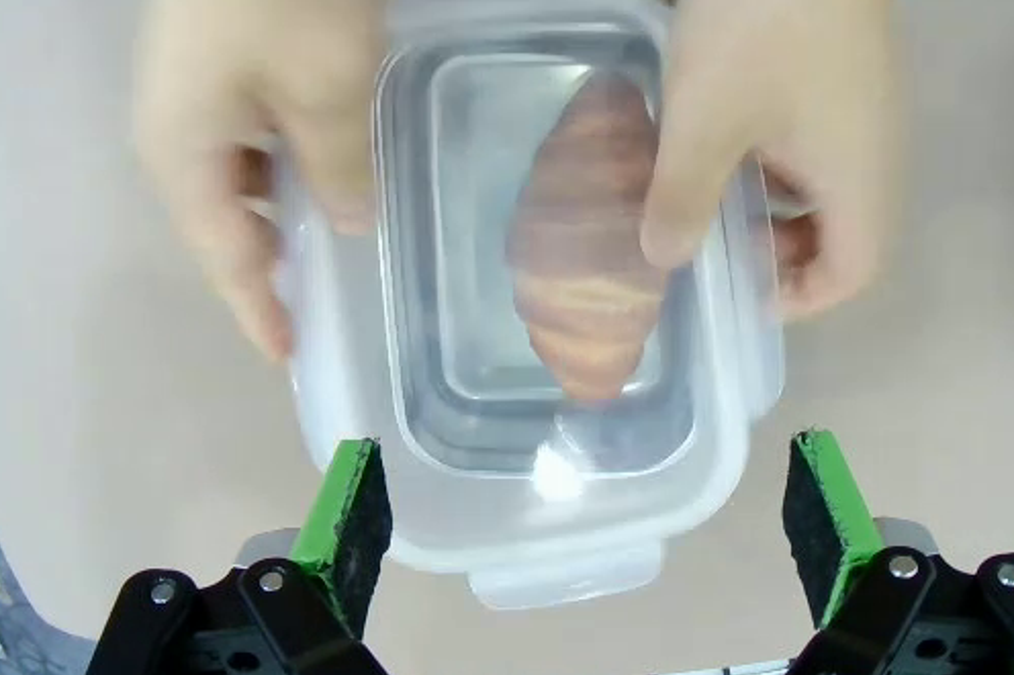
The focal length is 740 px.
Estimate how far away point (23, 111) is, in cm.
32.2
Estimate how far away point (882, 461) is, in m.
0.37
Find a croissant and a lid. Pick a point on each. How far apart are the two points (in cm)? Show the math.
Croissant: pixel (587, 285), depth: about 25.8 cm
Lid: pixel (528, 387), depth: about 31.5 cm
Gap in the image plane: about 5.3 cm
Depth gap = 31.5 - 25.8 = 5.7 cm
Distance = sqrt(gap in the image plane^2 + depth gap^2) = sqrt(5.3^2 + 5.7^2) = 7.8 cm
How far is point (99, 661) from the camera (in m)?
0.07
